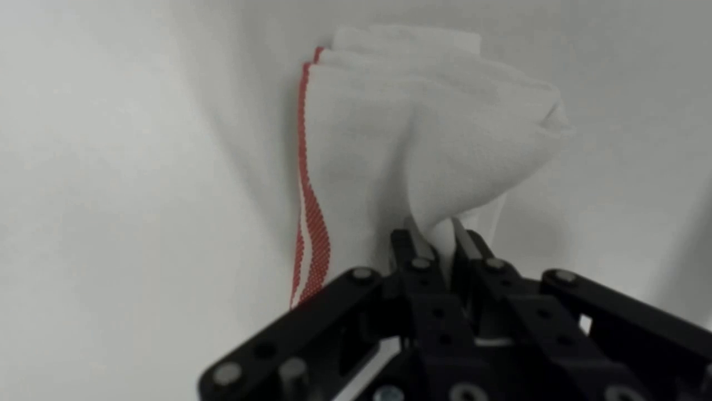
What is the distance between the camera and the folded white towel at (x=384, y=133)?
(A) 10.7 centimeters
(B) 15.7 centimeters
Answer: B
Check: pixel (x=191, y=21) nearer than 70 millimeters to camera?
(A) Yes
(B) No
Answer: B
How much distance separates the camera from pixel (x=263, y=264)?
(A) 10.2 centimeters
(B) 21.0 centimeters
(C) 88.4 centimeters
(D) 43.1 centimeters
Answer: B
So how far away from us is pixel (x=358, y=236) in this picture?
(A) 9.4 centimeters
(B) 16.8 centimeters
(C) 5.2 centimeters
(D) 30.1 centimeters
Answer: B
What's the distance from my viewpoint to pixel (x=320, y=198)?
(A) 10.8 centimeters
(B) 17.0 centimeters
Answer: B
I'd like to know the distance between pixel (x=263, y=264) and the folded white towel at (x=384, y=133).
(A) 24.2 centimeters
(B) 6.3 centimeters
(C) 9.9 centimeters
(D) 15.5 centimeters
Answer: C
